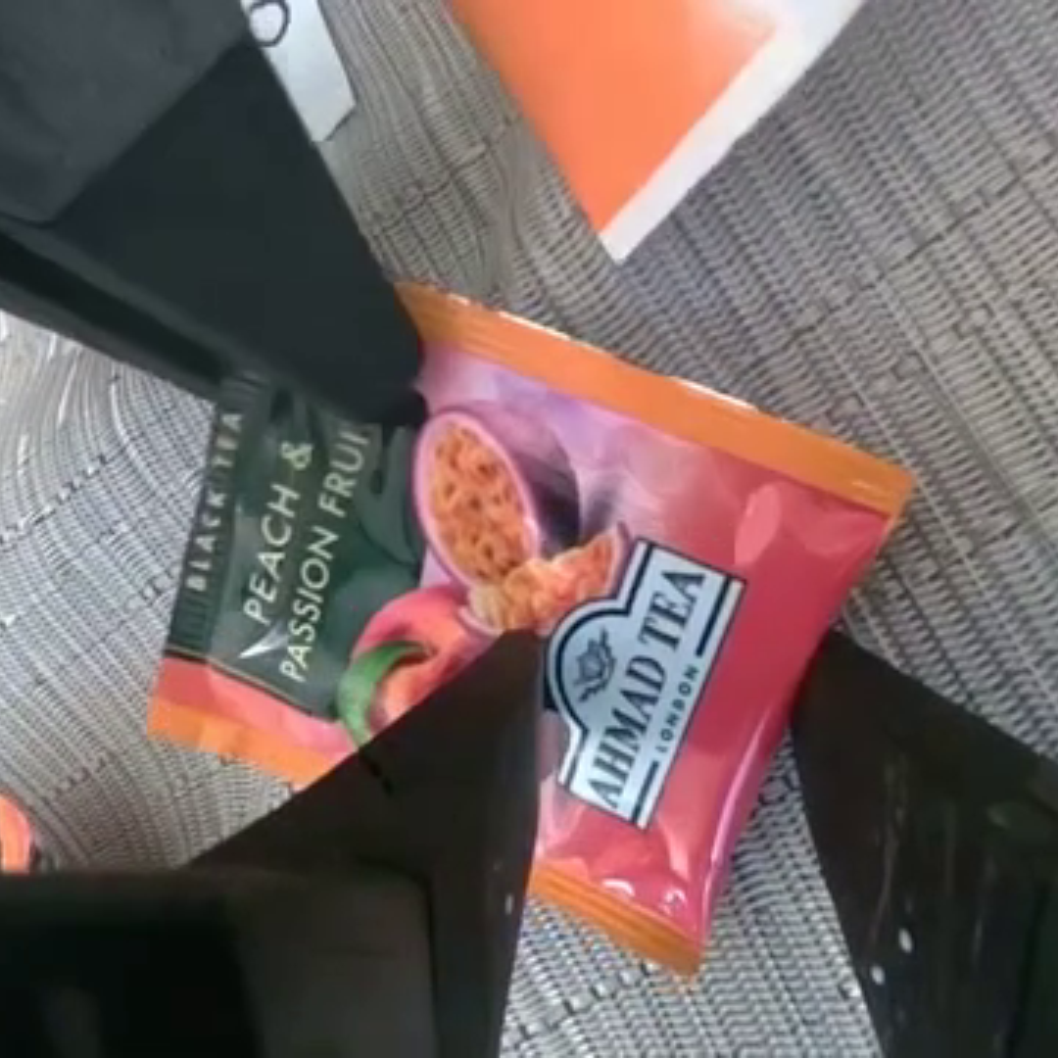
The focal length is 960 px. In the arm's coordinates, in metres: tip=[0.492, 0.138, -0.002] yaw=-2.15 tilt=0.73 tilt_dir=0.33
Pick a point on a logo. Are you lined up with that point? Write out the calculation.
Logo: pixel (636, 692)
Where the gripper would land if lowered straight down: (682, 694)
Error right in the picture ≈ -0.001 m
Error up in the picture ≈ 0.000 m
Picture right, in the arm's axes = (cos(yaw), sin(yaw)) = (cos(-2.15), sin(-2.15)) = (-0.547, -0.837)
Picture up, in the arm's axes = (-sin(yaw), cos(yaw)) = (0.837, -0.547)
Move = error right × picture right + error up × picture up = -0.001 × (-0.547, -0.837) + 0.000 × (0.837, -0.547) = (0.001, 0.001) m
Goal = tip + move = (0.492, 0.138) + (0.001, 0.001) = (0.493, 0.139) m
Distance to move = √(0.001² + 0.001²) = 0.001 m
Lined up (within 0.02 m)? 0.001 < 0.02, so yes
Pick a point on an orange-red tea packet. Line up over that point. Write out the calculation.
Orange-red tea packet: pixel (668, 530)
Where the gripper would land if lowered straight down: (682, 694)
Error right in the picture ≈ 0.003 m
Error up in the picture ≈ 0.017 m
Picture right, in the arm's axes = (cos(yaw), sin(yaw)) = (cos(-2.15), sin(-2.15)) = (-0.547, -0.837)
Picture up, in the arm's axes = (-sin(yaw), cos(yaw)) = (0.837, -0.547)
Move = error right × picture right + error up × picture up = 0.003 × (-0.547, -0.837) + 0.017 × (0.837, -0.547) = (0.013, -0.012) m
Goal = tip + move = (0.492, 0.138) + (0.013, -0.012) = (0.505, 0.126) m
Distance to move = √(0.013² + (-0.012)²) = 0.018 m
Lined up before the move (within 0.02 m)? 0.018 < 0.02, so yes
